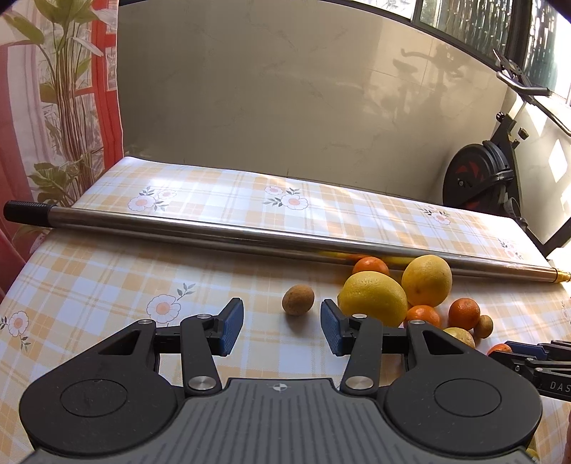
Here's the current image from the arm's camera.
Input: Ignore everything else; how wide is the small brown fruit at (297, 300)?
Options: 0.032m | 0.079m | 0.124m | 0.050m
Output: 0.032m
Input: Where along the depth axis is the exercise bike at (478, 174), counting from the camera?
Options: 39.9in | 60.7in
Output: 39.9in
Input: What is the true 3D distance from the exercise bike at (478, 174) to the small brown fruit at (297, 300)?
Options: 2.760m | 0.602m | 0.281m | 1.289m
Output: 1.289m
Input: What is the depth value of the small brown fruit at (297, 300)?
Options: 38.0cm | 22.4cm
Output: 22.4cm
